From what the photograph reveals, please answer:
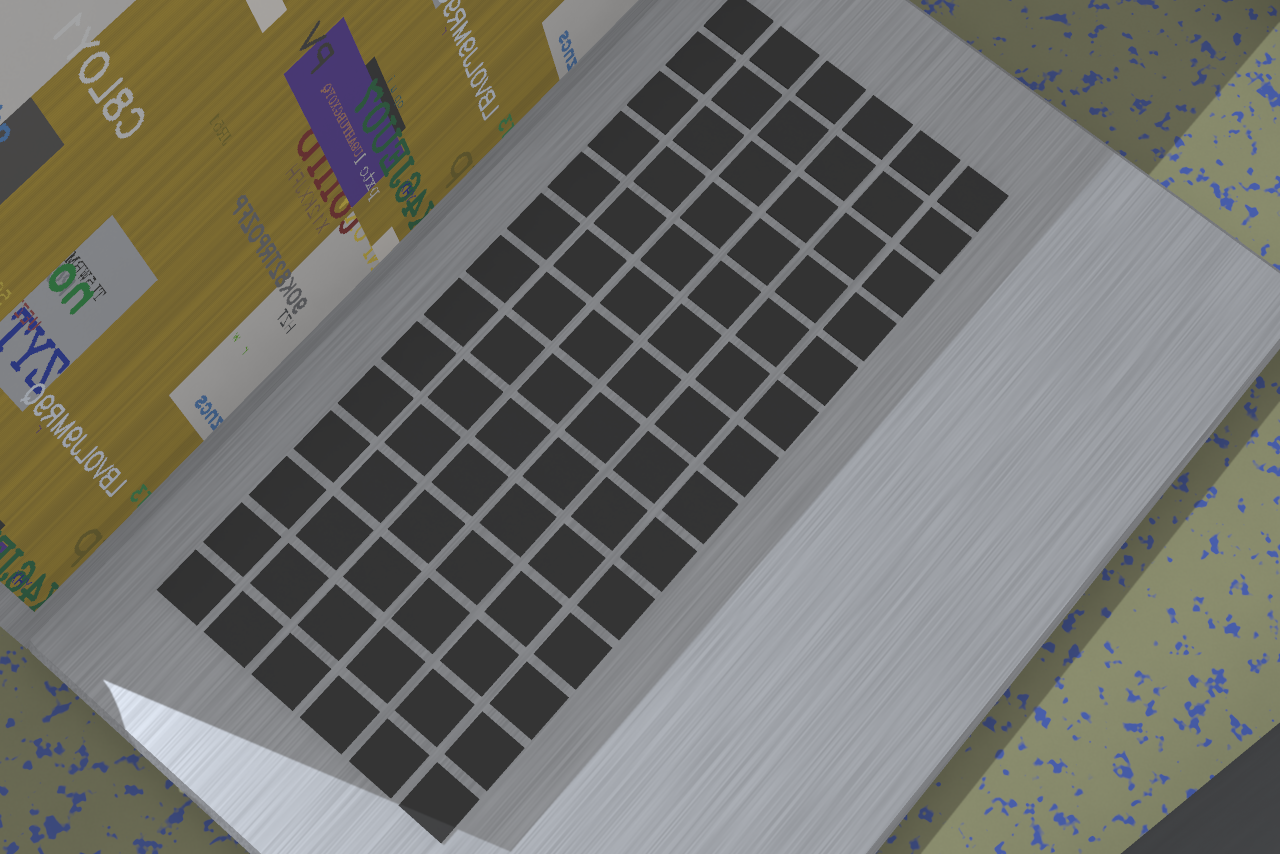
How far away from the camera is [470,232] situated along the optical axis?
611mm

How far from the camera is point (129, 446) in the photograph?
0.552 m

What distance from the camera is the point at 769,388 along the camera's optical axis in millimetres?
596

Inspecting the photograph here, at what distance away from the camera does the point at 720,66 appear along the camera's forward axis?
2.068ft

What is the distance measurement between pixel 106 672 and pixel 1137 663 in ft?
0.983

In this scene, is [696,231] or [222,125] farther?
[696,231]

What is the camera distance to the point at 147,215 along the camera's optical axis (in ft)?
1.661

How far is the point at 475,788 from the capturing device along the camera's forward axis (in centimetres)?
55.5

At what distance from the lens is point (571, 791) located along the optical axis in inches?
21.84

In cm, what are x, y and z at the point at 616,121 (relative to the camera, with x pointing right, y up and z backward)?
(-0.7, 9.6, -62.3)

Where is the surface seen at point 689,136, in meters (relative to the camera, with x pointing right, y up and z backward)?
(0.016, 0.092, -0.622)

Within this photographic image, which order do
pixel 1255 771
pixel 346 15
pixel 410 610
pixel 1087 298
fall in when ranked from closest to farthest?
pixel 1255 771
pixel 346 15
pixel 410 610
pixel 1087 298

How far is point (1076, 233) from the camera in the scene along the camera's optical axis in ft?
2.016

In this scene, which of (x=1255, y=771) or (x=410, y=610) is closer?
(x=1255, y=771)

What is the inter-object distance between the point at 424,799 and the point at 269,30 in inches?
8.42

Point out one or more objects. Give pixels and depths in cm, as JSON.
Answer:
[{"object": "laptop", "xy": [572, 405], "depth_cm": 59.2}]

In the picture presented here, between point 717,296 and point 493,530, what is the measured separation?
10.0 cm

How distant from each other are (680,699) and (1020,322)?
6.19 inches
